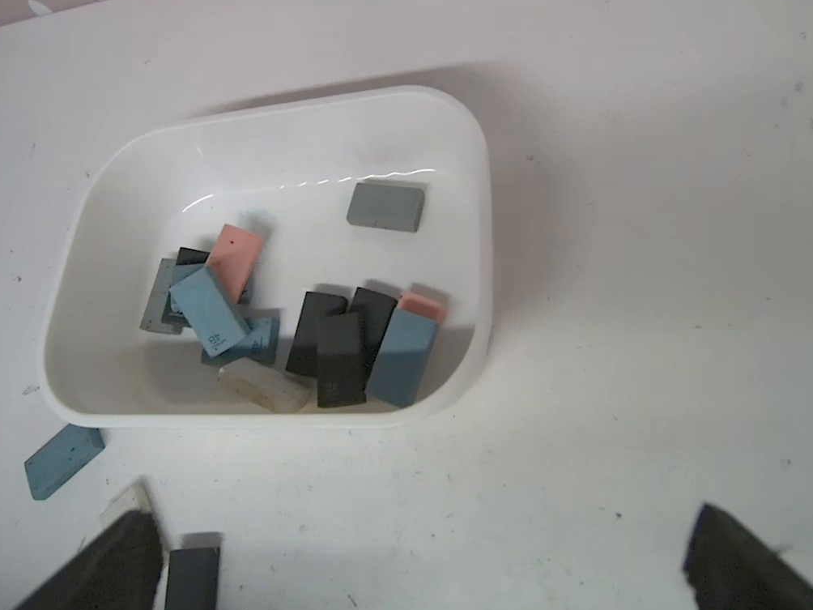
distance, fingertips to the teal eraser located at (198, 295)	9.9 inches.
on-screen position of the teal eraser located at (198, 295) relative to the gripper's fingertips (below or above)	Above.
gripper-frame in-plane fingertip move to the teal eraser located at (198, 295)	5.0 inches to the left, then 3.3 inches down.
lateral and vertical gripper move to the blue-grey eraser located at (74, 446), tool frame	8.3 inches to the left, then 6.7 inches down.
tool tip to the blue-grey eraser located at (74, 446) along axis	6.9 inches.
